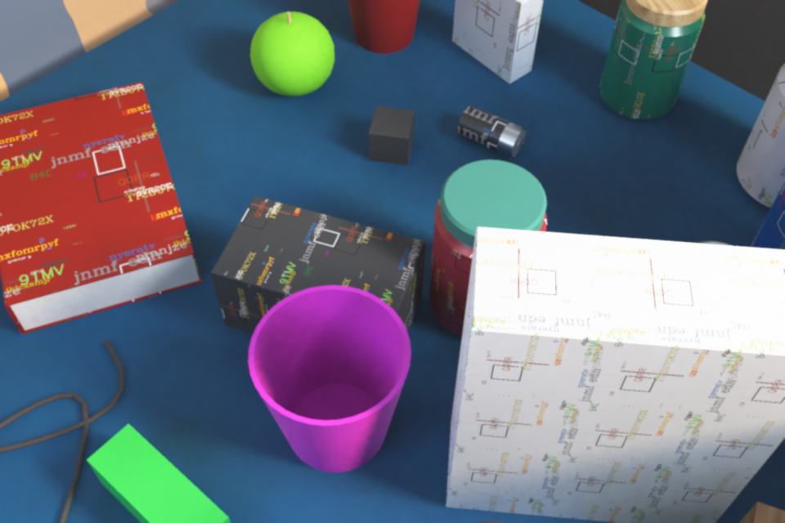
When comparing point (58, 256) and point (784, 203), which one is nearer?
point (784, 203)

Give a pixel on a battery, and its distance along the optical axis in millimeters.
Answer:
(491, 131), 709 millimeters

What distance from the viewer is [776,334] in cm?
38.3

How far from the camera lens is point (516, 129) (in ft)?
2.316

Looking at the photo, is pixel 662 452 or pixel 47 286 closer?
pixel 662 452

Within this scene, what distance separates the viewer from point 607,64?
0.737m

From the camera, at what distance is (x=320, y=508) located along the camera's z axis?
546mm

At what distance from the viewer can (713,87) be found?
77.4 centimetres

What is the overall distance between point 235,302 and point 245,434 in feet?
0.285

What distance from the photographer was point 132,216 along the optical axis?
0.639 m

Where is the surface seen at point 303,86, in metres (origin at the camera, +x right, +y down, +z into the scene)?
(-0.073, -0.144, 0.733)

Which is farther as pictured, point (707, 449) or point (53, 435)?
point (53, 435)

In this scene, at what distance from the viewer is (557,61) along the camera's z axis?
31.24 inches

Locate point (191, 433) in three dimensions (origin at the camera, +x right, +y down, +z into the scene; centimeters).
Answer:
(-13.0, 11.1, 57.6)

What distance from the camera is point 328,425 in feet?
1.567

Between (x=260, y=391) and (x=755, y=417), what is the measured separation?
0.832 feet

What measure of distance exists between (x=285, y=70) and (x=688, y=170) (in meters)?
0.333

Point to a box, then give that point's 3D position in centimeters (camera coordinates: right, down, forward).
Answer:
(311, 257), at (-5.2, -0.2, 58.1)

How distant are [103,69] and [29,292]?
0.873ft
